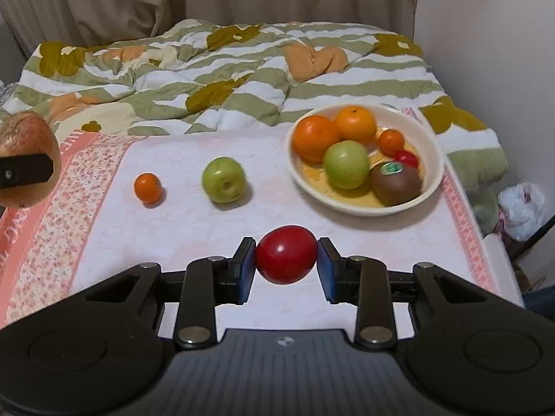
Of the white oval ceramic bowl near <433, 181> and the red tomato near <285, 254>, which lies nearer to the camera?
red tomato

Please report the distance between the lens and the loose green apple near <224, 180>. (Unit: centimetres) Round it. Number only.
34

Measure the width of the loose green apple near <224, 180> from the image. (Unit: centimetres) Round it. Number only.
5

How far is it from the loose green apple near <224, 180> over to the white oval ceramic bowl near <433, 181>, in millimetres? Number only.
237

